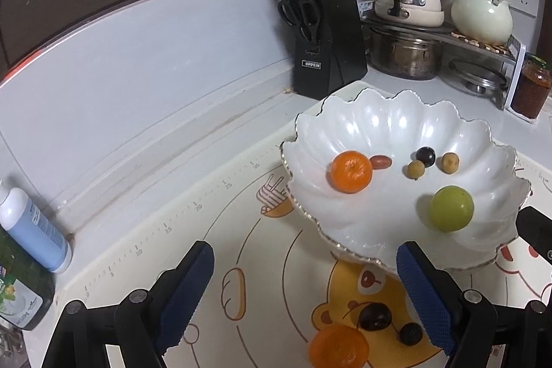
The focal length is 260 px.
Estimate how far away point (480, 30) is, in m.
0.405
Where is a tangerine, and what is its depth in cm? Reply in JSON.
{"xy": [350, 171], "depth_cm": 27.8}
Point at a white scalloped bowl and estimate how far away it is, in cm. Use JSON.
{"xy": [392, 115], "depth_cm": 35.6}
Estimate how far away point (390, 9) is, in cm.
47.6
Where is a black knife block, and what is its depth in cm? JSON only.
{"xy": [328, 36], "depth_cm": 39.8}
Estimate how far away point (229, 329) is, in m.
0.197
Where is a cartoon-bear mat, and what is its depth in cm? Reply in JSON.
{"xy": [240, 253], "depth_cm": 25.7}
